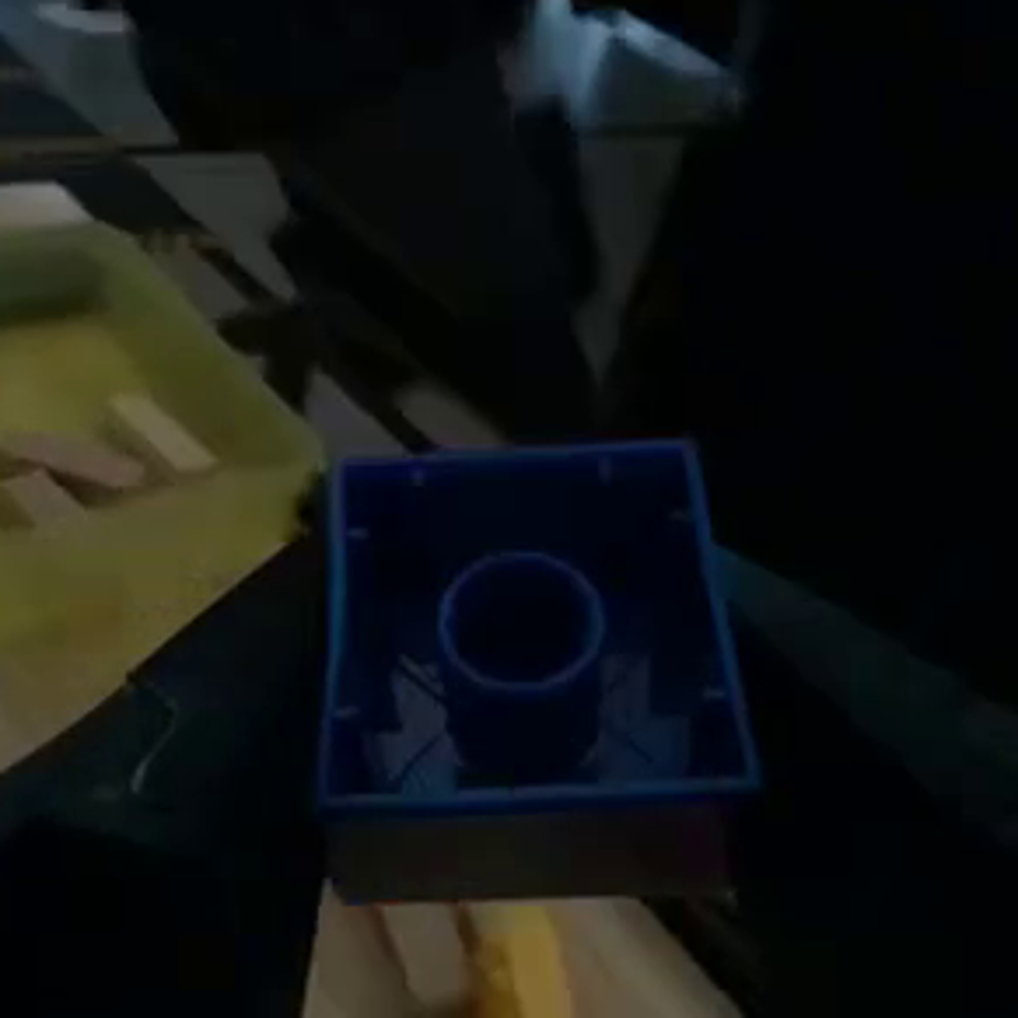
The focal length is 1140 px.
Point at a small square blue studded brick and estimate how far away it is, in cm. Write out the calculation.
Location: (491, 690)
Edges: (520, 452), (540, 812)
Size in pixels = √((540 - 520)² + (812 - 452)²) = 361 px
Physical size ≈ 3.0 cm
Depth = focal length · physical size / size in pixels = 1140 · 3.0 / 361 = 9.5 cm
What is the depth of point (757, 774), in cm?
8.6
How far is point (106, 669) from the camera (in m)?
0.490
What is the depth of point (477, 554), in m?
0.102
